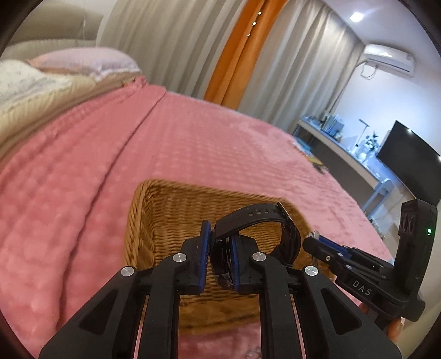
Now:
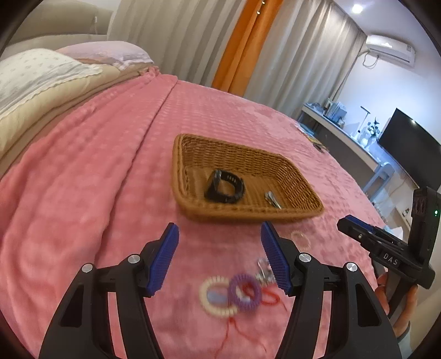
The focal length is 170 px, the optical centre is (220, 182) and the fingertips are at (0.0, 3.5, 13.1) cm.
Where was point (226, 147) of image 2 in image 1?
[210, 196]
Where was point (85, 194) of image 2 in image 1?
[32, 269]
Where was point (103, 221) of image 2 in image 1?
[51, 314]
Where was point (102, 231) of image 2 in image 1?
[53, 327]
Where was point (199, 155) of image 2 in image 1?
[173, 208]
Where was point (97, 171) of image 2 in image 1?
[44, 234]
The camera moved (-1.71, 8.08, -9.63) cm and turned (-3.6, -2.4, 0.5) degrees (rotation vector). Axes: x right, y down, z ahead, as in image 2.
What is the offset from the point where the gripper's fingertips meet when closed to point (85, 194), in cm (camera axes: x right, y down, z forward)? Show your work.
Same point in image 1: (32, 269)
Lens distortion: too large to triangulate
Estimated depth ≈ 18.8 cm
Right of the camera ≈ -19.5 cm
Down from the camera ≈ 1.7 cm
Offset = (right, down, depth) - fingertips = (-19.5, 1.7, 18.8) - (0.0, 3.5, 13.1) = (-19.5, -1.8, 5.7) cm
Between the fingers? no
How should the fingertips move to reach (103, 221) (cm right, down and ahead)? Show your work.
Same point in image 1: (51, 314)
Lens distortion: too large to triangulate
Estimated depth ≈ 16.9 cm
Right of the camera ≈ -14.4 cm
Down from the camera ≈ 4.8 cm
Offset = (right, down, depth) - fingertips = (-14.4, 4.8, 16.9) - (0.0, 3.5, 13.1) = (-14.4, 1.3, 3.8) cm
Between the fingers? no
